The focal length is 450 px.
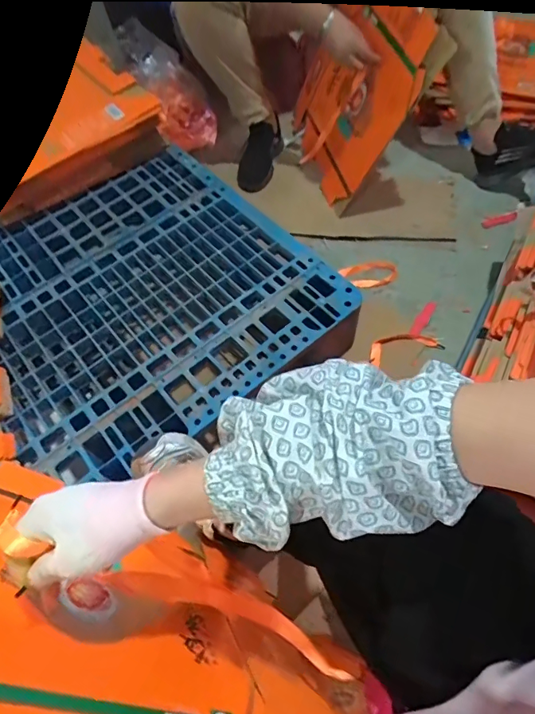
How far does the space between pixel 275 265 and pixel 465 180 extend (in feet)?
1.686

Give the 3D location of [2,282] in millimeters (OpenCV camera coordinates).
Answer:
(-536, -151, 906)

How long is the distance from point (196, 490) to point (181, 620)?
0.274 meters

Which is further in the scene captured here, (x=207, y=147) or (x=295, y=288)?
(x=207, y=147)

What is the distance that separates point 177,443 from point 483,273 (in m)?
0.748

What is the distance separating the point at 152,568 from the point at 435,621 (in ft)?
0.827

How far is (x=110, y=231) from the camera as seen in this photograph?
3.194ft

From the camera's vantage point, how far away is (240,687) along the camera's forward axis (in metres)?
0.440

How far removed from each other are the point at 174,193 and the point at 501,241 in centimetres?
74.3

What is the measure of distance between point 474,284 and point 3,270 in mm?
982

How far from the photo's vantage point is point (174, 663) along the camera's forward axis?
1.397 ft

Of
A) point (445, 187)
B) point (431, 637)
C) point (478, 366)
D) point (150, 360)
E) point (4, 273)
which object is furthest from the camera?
point (445, 187)

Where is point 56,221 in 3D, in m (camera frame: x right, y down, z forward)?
(-0.467, -0.301, 0.993)

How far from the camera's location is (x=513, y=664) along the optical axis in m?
0.355

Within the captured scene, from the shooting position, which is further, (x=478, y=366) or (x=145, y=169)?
(x=145, y=169)

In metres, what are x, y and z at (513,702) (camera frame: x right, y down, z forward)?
(0.198, 0.277, 0.359)

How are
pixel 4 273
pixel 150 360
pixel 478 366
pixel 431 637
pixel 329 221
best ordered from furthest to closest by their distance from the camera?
pixel 329 221 > pixel 4 273 > pixel 150 360 > pixel 478 366 > pixel 431 637

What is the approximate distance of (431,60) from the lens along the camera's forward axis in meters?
1.045

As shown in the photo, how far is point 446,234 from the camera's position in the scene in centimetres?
101.2

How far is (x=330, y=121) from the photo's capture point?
1.095 meters

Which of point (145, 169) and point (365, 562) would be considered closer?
point (365, 562)

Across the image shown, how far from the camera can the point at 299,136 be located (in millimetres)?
1227

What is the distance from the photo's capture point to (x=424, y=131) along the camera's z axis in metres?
1.199
